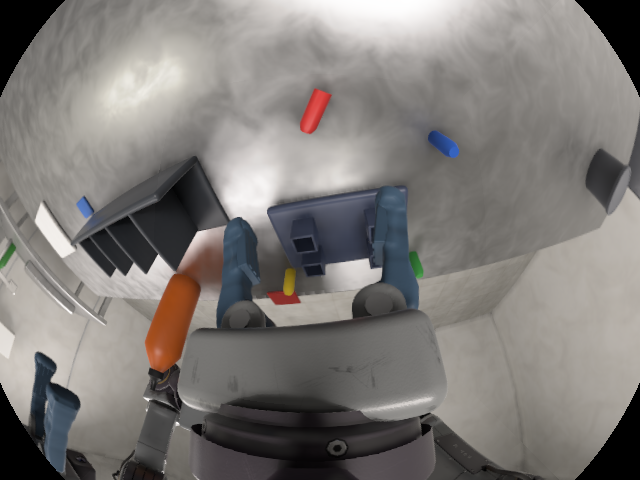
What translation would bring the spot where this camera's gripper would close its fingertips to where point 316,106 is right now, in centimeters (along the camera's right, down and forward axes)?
(0.2, -10.7, 4.4)

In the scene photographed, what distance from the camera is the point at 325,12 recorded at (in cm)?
11.0

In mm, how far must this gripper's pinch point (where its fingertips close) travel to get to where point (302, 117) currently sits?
118

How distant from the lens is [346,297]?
2.04 metres

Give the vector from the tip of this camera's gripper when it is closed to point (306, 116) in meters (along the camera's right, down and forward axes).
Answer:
(-0.008, -0.101, 0.052)

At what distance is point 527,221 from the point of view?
271 mm

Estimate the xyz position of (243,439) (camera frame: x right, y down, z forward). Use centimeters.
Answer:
(-1.4, 3.7, 2.5)

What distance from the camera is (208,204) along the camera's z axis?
0.828ft

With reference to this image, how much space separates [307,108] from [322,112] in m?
0.01

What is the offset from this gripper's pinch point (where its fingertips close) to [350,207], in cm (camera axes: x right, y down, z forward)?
(4.2, -2.5, 12.9)

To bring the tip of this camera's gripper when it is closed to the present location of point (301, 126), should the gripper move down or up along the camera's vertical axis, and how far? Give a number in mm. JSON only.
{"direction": "up", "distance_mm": 95}

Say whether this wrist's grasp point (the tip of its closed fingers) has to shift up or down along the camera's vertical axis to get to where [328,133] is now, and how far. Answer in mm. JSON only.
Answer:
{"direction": "up", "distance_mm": 97}

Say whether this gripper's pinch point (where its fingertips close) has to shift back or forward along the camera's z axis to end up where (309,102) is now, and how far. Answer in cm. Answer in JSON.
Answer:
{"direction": "forward", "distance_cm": 4.5}

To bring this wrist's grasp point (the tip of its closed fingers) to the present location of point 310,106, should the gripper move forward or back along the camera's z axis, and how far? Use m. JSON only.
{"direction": "forward", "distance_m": 0.046}

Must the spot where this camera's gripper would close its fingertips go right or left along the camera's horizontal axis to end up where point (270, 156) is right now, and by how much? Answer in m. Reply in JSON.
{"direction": "left", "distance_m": 0.050}

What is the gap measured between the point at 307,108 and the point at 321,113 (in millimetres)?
14

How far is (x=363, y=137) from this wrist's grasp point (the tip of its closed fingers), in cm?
13.5

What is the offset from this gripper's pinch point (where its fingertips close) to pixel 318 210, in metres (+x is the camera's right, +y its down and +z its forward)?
(0.003, -0.021, 0.132)

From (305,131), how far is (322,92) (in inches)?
1.67

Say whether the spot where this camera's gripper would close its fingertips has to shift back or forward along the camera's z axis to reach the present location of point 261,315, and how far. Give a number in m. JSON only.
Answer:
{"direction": "back", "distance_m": 0.051}
